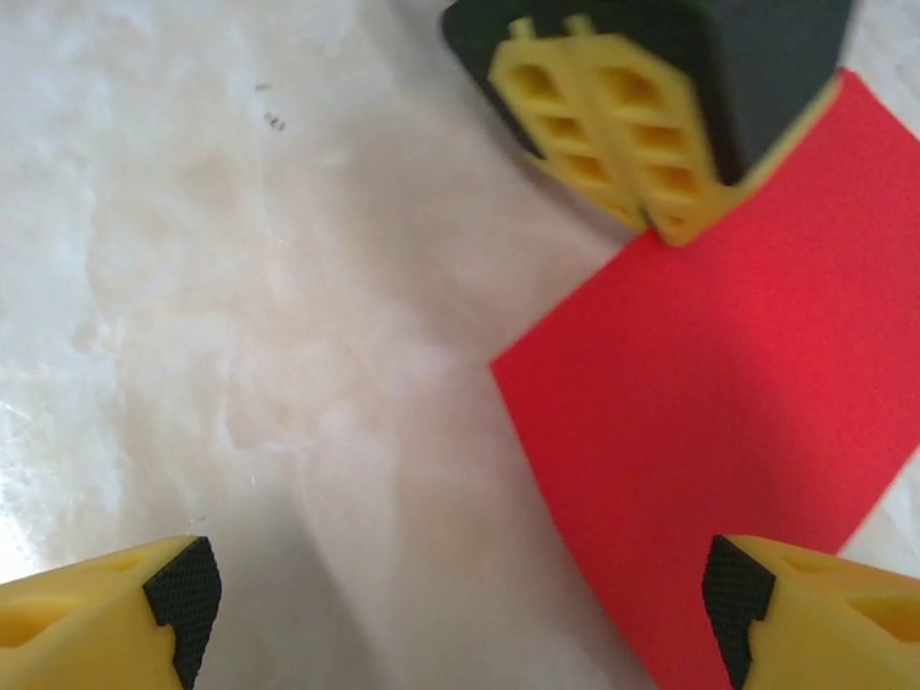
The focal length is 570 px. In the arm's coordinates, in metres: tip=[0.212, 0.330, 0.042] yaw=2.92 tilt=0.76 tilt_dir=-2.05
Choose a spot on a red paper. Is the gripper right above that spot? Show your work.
Red paper: pixel (723, 387)
Going straight down, the gripper lands at: (427, 552)
Offset right in the picture ≈ 0.078 m
Offset up in the picture ≈ 0.040 m
Picture right, in the arm's axes = (cos(yaw), sin(yaw)) = (cos(2.92), sin(2.92)) = (-0.976, 0.220)
Picture up, in the arm's axes = (-sin(yaw), cos(yaw)) = (-0.220, -0.976)
Move = offset right · picture right + offset up · picture up = 0.078 · (-0.976, 0.220) + 0.040 · (-0.220, -0.976) = (-0.085, -0.022) m
Goal = tip + move = (0.212, 0.330) + (-0.085, -0.022) = (0.127, 0.308) m
Distance to move = √((-0.085)² + (-0.022)²) = 0.088 m
Lined up (within 0.02 m)? 0.088 ≥ 0.02, so no
